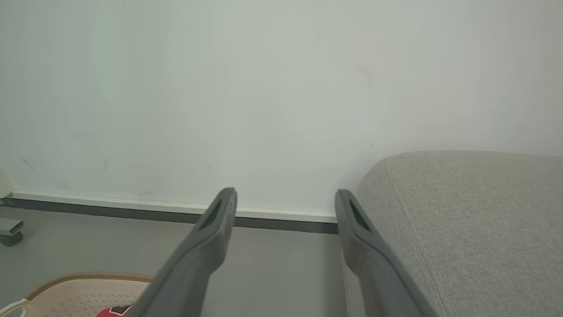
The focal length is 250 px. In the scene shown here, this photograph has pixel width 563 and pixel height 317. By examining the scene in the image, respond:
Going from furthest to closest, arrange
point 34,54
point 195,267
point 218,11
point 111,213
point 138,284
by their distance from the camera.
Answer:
point 111,213
point 34,54
point 218,11
point 138,284
point 195,267

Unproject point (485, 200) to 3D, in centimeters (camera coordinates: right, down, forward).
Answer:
(23.3, 4.7, 26.9)

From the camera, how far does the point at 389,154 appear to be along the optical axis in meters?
0.558

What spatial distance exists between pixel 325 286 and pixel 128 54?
648mm

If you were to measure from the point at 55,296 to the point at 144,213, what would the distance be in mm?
342

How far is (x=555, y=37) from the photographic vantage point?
40.8 cm

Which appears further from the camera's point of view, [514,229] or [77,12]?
[77,12]

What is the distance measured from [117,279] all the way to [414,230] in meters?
0.475

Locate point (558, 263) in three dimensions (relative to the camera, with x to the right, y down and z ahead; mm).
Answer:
(240, 90, 188)

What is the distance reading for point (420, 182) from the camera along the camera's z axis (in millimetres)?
327

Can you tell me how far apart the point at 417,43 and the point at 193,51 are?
415mm

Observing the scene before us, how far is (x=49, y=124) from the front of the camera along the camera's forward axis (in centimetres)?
62.5

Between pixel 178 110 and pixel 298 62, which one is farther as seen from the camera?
pixel 178 110

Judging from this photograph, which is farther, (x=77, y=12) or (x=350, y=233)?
(x=77, y=12)

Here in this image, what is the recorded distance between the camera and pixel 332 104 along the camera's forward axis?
521 millimetres

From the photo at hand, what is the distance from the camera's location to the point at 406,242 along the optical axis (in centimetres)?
26.8

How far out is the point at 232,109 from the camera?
0.552m

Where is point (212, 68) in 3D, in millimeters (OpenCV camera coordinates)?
(-138, -177, 517)

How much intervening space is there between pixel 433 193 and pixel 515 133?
1.221 feet

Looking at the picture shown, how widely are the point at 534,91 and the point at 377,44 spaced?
0.322 meters

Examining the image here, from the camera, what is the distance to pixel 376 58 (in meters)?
0.470

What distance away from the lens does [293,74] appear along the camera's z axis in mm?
503

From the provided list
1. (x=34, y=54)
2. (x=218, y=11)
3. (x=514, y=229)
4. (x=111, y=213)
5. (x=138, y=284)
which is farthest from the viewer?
(x=111, y=213)
